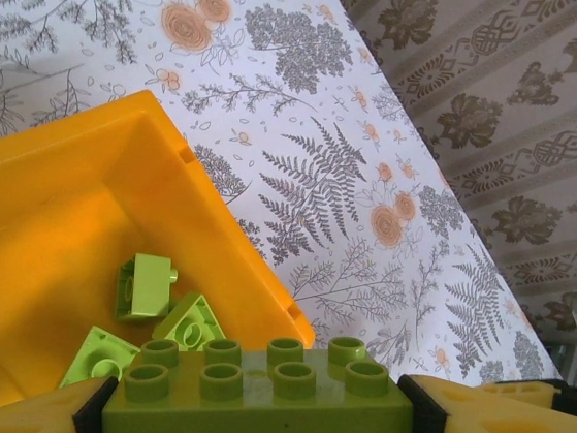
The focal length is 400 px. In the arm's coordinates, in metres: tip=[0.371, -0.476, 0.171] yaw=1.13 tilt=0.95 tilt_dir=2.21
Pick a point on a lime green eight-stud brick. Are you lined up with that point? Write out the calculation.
Lime green eight-stud brick: at (257, 419)
Going straight down, the gripper lands at: (257, 395)
Offset right in the image ≈ -0.009 m
Offset up in the image ≈ -0.004 m
Image right, in the arm's axes = (cos(yaw), sin(yaw)) = (cos(1.13), sin(1.13)) = (0.427, 0.904)
Image up, in the arm's axes = (-sin(yaw), cos(yaw)) = (-0.904, 0.427)
Move = offset right * image right + offset up * image up = -0.009 * (0.427, 0.904) + (-0.004) * (-0.904, 0.427) = (0.000, -0.010) m
Target = tip + move = (0.371, -0.476) + (0.000, -0.010) = (0.371, -0.486) m
Length of the move = sqrt(0.000^2 + (-0.010)^2) = 0.010 m
Lined up (within 0.02 m)? 0.010 < 0.02, so yes
